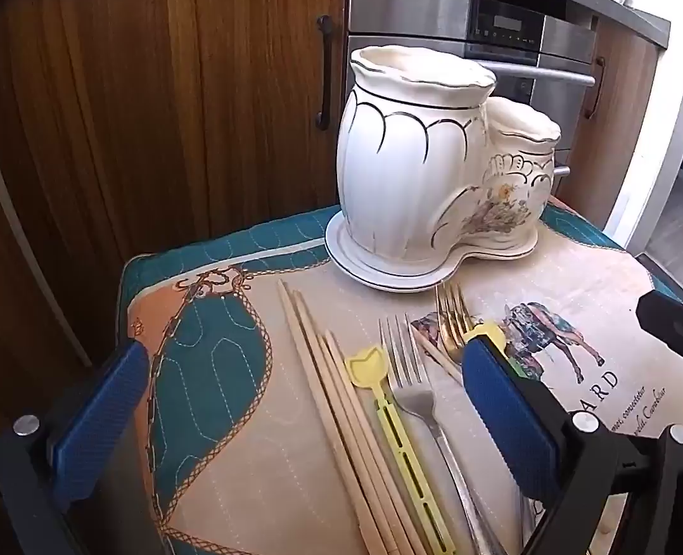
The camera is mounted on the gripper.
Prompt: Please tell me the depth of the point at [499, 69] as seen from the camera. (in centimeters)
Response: ~49.4 centimeters

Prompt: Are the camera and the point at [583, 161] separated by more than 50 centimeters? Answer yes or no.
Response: Yes

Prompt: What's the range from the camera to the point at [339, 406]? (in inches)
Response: ~8.1 inches

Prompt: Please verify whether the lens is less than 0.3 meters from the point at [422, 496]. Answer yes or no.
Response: Yes

